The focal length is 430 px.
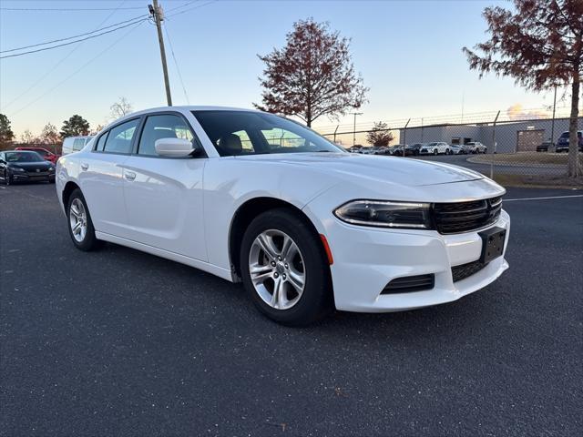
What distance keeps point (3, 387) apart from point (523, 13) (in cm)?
1372

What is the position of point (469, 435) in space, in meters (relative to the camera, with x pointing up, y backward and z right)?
(-0.93, -1.83, 0.76)

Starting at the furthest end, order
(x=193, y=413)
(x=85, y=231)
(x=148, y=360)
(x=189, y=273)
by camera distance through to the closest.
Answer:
(x=85, y=231) → (x=189, y=273) → (x=148, y=360) → (x=193, y=413)

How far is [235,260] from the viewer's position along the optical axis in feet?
10.4

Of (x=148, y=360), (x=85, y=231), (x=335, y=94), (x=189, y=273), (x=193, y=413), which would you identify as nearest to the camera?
(x=193, y=413)

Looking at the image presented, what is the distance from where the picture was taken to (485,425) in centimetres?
189

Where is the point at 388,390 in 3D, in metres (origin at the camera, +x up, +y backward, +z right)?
(-0.87, -2.17, 0.49)

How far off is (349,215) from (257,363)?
994mm

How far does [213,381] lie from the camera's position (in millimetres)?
2262

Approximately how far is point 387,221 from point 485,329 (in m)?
1.09

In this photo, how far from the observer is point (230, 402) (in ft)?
6.82

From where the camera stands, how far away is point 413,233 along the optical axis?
2.41 m

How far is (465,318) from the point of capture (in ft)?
9.80

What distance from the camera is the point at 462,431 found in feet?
6.09

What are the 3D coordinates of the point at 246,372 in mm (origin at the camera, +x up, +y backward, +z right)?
(-844, -2348, -246)

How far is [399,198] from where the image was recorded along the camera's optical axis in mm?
2434

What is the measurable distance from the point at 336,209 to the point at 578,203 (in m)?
8.28

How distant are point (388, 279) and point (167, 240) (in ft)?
6.60

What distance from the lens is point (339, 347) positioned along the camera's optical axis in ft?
8.56

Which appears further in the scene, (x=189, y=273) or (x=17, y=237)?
(x=17, y=237)

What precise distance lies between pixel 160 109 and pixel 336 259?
2.49 m

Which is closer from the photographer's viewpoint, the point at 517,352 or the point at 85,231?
the point at 517,352

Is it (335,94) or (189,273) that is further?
(335,94)
